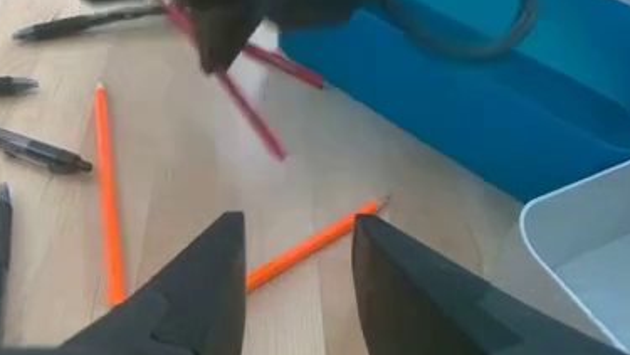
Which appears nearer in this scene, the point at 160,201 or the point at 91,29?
the point at 160,201

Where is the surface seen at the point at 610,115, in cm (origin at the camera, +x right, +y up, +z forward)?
(22.7, 4.9, 45.4)

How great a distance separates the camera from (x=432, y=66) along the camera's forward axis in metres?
0.345

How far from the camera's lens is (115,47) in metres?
0.388

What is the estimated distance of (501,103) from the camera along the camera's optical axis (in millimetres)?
331

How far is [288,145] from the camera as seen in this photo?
358 mm

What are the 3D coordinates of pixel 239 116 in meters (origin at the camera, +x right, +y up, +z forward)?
(-0.052, 0.041, 0.365)

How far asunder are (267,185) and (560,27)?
0.289 meters

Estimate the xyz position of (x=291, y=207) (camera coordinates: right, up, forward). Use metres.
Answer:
(-0.015, -0.017, 0.322)

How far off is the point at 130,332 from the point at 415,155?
332 mm

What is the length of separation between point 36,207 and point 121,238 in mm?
51

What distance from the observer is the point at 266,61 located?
41.5cm

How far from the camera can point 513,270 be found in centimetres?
24.2

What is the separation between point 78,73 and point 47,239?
0.468ft

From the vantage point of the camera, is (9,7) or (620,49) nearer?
(9,7)

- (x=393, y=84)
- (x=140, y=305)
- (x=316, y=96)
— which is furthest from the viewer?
(x=316, y=96)

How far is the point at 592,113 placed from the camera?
1.480 feet

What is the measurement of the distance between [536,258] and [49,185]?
24.6cm

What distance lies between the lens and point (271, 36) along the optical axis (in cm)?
43.8

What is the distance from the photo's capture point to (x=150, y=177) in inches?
12.31

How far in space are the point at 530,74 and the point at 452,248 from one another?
211 mm

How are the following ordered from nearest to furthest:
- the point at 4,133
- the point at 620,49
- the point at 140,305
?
the point at 140,305, the point at 4,133, the point at 620,49

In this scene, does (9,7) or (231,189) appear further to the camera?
(9,7)
